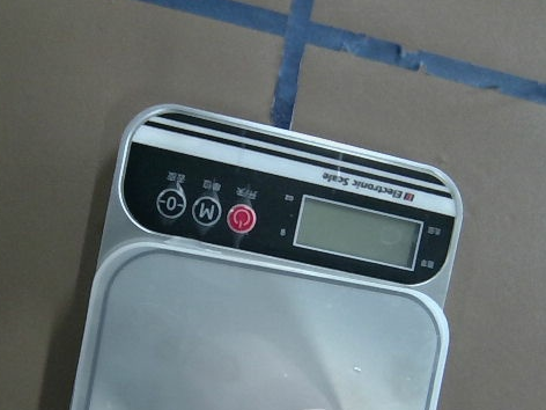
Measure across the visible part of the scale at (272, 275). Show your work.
True span ≈ 14.4 cm
Opposite edges: (86, 321), (439, 386)
Span in the image = √((439 - 86)² + (386 - 321)²) = 359 px
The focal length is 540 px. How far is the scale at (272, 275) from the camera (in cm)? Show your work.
Depth = focal length · true span / span in the image = 540 · 14.4 / 359 = 21.7 cm
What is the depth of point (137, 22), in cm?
22.8
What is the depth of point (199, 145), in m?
0.214
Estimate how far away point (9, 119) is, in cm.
22.3
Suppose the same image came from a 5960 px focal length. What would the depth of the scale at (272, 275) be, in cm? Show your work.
Depth = focal length · true span / span in the image = 5960 · 14.4 / 359 = 239.1 cm
